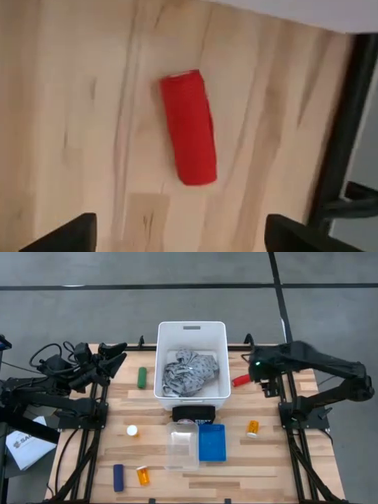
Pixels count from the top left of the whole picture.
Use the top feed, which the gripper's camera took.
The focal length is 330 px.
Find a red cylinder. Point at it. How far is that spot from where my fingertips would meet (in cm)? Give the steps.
Where the fingertips would meet: at (183, 225), depth ~ 10.9 cm
Red cylinder: at (190, 129), depth ~ 30.1 cm
Forward = object depth - fingertip depth = 30.1 - 10.9 = 19.2 cm
Right of the fingertips ~ 2.5 cm
Down from the fingertips ~ -5.5 cm
Distance = sqrt(forward**2 + right**2 + down**2) = sqrt(19.2**2 + 2.5**2 + (-5.5)**2) = 20.1 cm
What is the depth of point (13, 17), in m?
0.261
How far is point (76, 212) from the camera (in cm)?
31.4
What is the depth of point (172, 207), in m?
0.341
